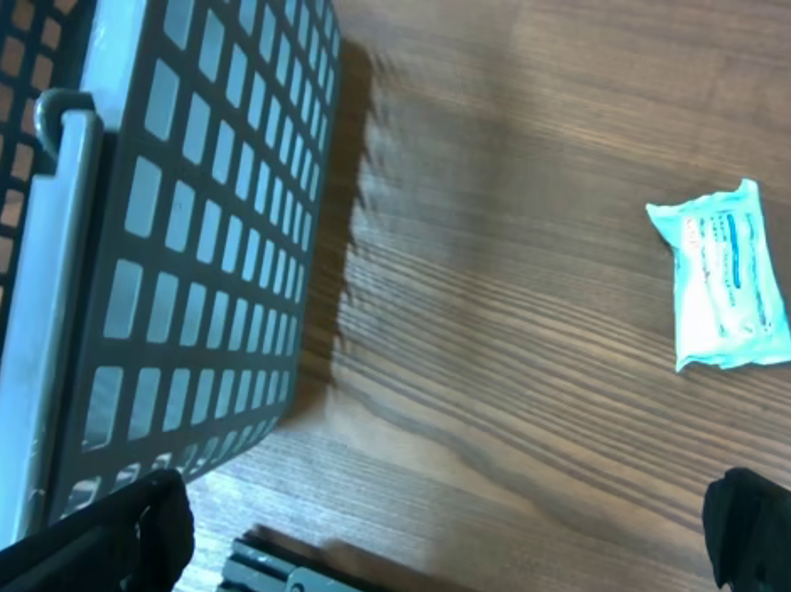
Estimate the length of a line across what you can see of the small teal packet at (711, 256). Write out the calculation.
Physical size ≈ 11.4 cm
Edge pixels: (698, 198), (737, 364)
Apparent size = sqrt((737 - 698)^2 + (364 - 198)^2) = 171 px
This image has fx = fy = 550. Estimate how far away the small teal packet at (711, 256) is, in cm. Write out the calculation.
Depth = focal length * physical size / apparent size = 550 * 11.4 / 171 = 36.7 cm
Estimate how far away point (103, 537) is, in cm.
7.3
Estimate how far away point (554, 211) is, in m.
0.416
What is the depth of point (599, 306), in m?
0.401
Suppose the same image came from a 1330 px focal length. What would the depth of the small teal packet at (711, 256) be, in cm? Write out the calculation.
Depth = focal length * physical size / apparent size = 1330 * 11.4 / 171 = 88.7 cm
